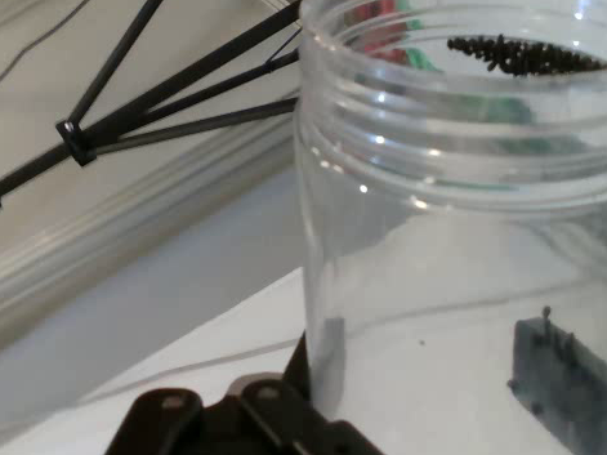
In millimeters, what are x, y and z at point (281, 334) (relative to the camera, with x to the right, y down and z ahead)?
(-26, 126, 915)

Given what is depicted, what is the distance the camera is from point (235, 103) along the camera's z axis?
4.336ft

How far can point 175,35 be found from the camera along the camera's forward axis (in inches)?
74.51

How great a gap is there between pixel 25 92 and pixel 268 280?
1.41 meters

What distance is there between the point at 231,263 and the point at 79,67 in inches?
47.79

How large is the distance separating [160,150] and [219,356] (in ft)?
1.55

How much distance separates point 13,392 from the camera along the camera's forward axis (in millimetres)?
1083

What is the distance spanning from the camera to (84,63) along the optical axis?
6.802 feet

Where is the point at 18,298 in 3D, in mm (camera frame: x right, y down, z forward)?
(-421, 105, 1150)

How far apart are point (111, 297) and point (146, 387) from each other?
0.741 ft

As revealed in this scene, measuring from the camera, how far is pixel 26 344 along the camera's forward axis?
1.15 metres

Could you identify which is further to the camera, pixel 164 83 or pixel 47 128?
pixel 47 128

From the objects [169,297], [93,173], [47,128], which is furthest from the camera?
[47,128]

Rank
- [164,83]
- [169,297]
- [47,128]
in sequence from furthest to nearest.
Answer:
[47,128], [169,297], [164,83]

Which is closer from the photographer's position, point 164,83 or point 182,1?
point 164,83

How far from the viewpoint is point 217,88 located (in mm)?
1052

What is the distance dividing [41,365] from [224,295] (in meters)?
0.29

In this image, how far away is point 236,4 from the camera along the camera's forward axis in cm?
185.8

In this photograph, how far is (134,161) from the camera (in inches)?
52.98

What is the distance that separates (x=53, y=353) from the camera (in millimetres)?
1100

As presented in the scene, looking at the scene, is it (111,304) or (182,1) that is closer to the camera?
(111,304)

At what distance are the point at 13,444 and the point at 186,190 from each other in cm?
42.2

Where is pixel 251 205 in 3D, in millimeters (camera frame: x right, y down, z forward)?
(-77, -33, 1153)
